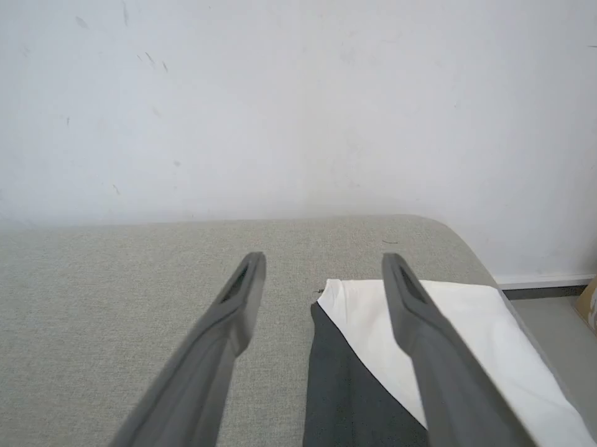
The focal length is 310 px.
Give the depth of the spot at <254, 203> relative to the camera. [cm] Number only. 58.8
How far is the spot at <171, 29> from where the picture was taken? [cm] Number only. 42.1
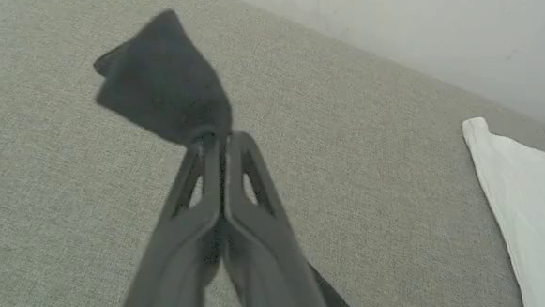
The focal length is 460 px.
Give the depth of the spot at <393, 1> relative to the camera. [cm] Number only. 58.4
How far is the spot at <61, 4> from where the picture was taken? [cm] Number only. 42.7
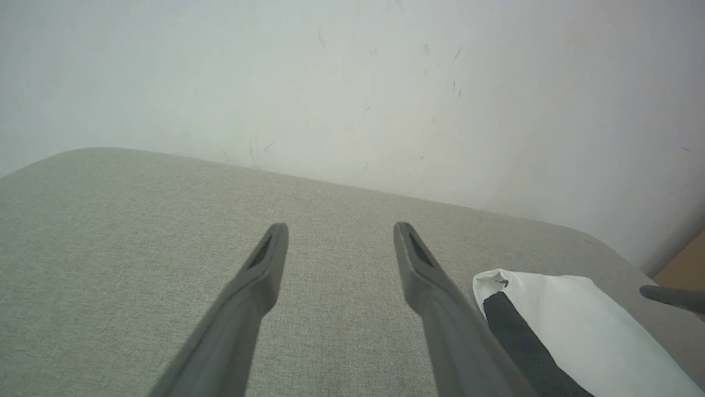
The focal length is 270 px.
Give the depth of the spot at <337, 280> relative to the camera. [cm] Number only. 27.3
How far is the spot at <426, 98> from where the picture was taken? [cm] Number only. 57.2
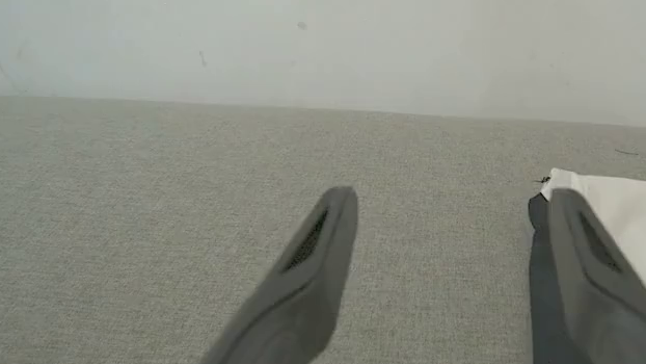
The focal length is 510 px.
Give the depth of the spot at <436, 150> relative to the camera. [cm] Number only. 41.5
How far is the spot at <434, 266> from where the picture was taken? [cm] Number only. 29.6
